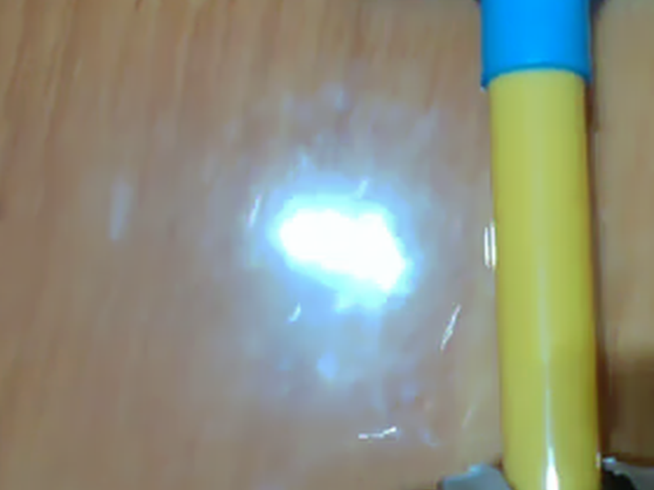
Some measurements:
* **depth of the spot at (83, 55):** 27.5 centimetres.
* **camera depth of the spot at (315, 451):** 25.9 centimetres.
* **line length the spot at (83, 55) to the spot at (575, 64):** 12.9 centimetres.
